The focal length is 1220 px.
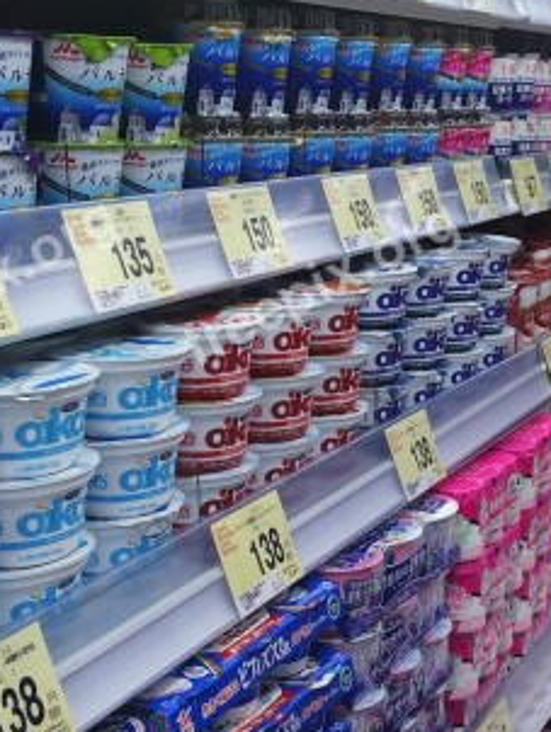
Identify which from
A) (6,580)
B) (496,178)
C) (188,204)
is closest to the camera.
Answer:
(6,580)

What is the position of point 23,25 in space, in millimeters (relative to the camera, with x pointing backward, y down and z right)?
(-1397, -382, -281)

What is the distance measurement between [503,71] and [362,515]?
87 cm

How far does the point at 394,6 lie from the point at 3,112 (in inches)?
30.8

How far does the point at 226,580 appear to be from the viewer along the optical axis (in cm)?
114

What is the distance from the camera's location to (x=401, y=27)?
5.36ft

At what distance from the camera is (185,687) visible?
109 centimetres

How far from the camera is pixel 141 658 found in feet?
3.34

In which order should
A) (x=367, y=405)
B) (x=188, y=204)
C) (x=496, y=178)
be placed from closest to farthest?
(x=188, y=204) → (x=367, y=405) → (x=496, y=178)

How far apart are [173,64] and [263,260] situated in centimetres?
21

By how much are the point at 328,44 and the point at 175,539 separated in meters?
0.63

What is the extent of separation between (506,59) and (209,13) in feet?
2.50

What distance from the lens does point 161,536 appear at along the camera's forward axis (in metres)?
1.12

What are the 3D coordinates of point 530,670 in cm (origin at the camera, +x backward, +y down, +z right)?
(-201, 51, 42)

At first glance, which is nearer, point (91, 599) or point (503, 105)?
point (91, 599)

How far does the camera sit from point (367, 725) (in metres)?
1.41

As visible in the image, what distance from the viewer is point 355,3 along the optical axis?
62.6 inches

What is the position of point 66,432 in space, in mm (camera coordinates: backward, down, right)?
(-982, 53, -163)

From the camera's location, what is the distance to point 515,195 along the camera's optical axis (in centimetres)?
190

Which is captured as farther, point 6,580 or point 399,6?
point 399,6

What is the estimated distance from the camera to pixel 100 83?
107 centimetres

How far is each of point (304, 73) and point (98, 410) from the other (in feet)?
1.76

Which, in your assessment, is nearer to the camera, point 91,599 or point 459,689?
point 91,599
